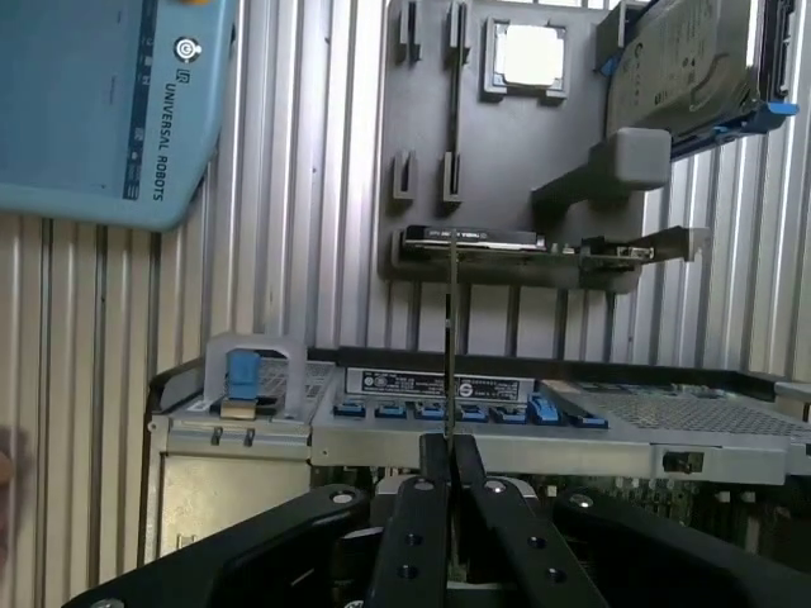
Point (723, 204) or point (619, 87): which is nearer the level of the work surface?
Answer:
Point (723, 204).
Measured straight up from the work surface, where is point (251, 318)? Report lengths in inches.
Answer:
0 inches.
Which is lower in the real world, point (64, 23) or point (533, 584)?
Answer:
Point (64, 23).
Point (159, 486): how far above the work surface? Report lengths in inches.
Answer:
7 inches.
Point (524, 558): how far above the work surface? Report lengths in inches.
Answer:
12 inches.
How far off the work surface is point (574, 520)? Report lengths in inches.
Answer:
12 inches.
